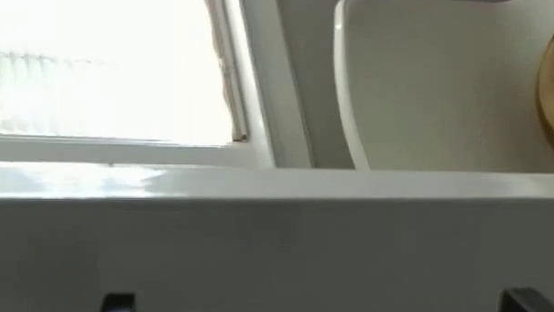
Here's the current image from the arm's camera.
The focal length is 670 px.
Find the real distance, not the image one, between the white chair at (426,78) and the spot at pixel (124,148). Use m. 0.417 m.
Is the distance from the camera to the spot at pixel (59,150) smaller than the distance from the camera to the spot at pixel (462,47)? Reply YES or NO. YES.
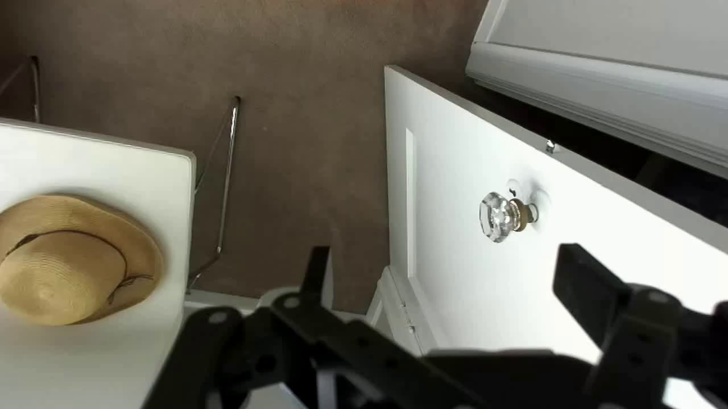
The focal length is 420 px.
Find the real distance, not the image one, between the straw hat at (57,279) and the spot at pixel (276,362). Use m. 0.799 m.
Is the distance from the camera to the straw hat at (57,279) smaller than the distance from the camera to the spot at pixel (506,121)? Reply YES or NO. NO.
